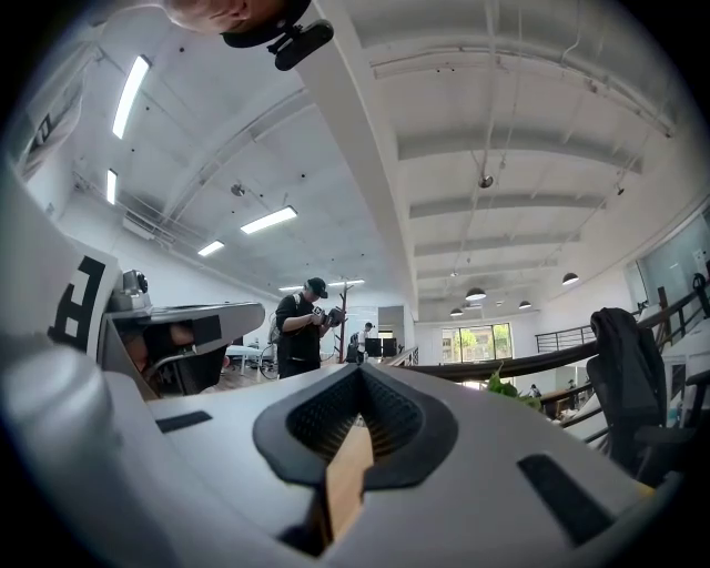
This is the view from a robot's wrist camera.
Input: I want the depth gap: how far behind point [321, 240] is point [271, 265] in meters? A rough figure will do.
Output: 1.6
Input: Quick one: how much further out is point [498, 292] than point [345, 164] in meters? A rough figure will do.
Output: 3.4
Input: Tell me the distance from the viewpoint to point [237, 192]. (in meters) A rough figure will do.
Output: 1.8
